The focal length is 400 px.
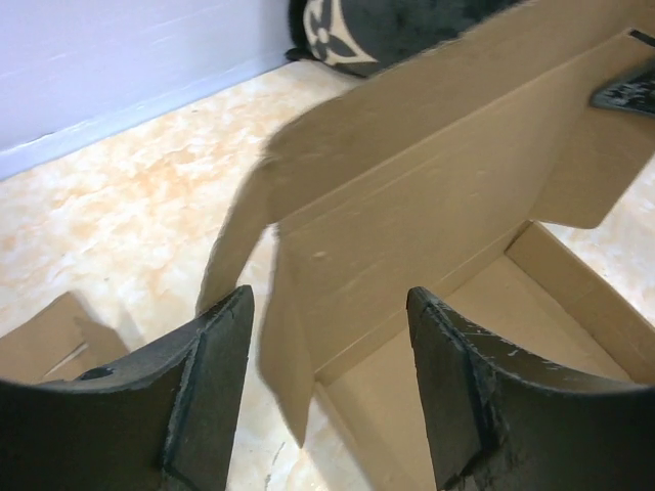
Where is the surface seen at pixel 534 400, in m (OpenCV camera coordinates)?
(0.029, 0.022, 0.057)

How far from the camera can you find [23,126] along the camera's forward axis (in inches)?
18.26

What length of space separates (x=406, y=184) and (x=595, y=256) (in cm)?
35.6

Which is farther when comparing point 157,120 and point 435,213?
point 157,120

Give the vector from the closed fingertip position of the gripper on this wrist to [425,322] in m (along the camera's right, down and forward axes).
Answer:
(0.028, 0.004, -0.026)

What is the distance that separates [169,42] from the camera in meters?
0.495

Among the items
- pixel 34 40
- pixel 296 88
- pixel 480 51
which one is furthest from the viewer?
pixel 296 88

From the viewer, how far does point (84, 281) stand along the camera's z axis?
0.398 metres

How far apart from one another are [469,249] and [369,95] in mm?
235

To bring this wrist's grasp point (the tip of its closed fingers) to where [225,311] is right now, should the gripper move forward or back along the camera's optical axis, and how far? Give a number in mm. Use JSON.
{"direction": "back", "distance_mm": 33}

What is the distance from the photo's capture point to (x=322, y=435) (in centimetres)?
33.9

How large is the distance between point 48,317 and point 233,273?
336 mm

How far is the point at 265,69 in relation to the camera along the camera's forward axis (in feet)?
1.891

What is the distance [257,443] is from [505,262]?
30.6cm

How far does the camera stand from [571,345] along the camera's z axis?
1.272 feet

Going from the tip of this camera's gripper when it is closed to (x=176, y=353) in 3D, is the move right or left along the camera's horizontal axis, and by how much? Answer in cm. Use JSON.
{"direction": "left", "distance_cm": 3.5}

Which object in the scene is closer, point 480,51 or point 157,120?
point 480,51

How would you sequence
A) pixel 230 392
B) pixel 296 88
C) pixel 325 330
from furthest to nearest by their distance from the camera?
pixel 296 88 → pixel 325 330 → pixel 230 392

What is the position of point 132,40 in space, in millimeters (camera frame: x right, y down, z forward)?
(-237, -244, 468)

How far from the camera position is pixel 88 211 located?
0.440 m

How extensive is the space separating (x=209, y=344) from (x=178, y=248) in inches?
13.89

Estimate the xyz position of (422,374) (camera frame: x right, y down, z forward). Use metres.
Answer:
(0.029, 0.041, 0.128)

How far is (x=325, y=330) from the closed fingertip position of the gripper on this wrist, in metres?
0.129

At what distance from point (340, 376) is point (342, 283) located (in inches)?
6.28

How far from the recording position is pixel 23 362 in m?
0.348

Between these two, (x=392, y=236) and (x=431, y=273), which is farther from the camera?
(x=431, y=273)

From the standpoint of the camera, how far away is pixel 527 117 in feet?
0.757
